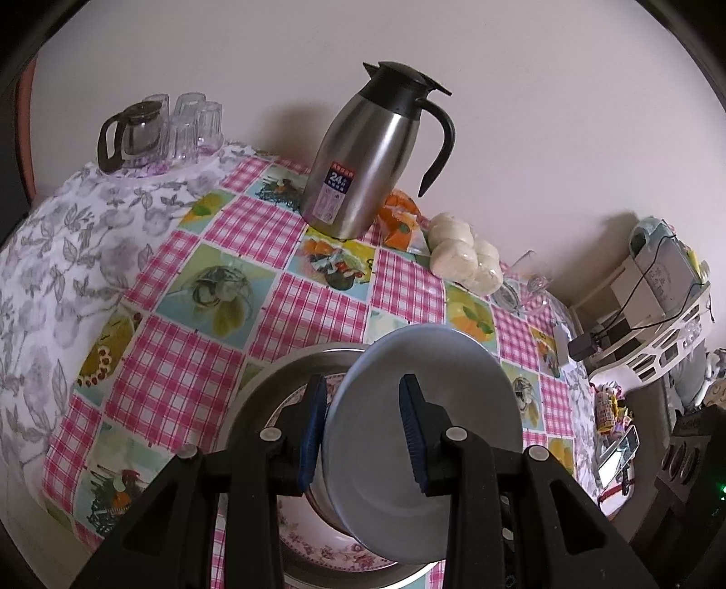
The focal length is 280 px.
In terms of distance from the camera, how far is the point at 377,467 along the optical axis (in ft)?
0.41

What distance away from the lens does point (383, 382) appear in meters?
0.14

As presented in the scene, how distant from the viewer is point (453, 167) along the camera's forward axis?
0.49 metres

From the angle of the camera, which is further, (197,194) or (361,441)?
(197,194)

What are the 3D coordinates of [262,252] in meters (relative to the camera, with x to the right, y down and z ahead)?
(-0.130, -0.077, 0.343)

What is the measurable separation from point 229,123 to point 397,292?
49.9cm

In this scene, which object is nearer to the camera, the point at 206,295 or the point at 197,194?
the point at 206,295

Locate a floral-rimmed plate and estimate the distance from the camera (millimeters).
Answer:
(327, 547), 162 millimeters

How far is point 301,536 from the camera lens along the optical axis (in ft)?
0.53

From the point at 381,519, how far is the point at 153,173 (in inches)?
21.34

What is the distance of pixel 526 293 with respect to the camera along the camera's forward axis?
1.537ft

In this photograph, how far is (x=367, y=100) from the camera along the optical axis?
10.70 inches

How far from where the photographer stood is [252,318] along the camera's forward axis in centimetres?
29.2

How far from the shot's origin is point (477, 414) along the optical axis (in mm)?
145

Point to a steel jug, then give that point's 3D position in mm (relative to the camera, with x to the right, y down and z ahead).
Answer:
(363, 158), at (2, -196, 319)

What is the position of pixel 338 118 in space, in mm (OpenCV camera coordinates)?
(-31, -256, 303)

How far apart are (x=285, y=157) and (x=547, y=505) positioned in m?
0.61

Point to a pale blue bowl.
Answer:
(453, 407)

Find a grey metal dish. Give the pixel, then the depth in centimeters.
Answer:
(272, 385), 21.2 centimeters

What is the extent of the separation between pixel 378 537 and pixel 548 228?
0.72 m

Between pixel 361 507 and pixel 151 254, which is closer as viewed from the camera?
pixel 361 507
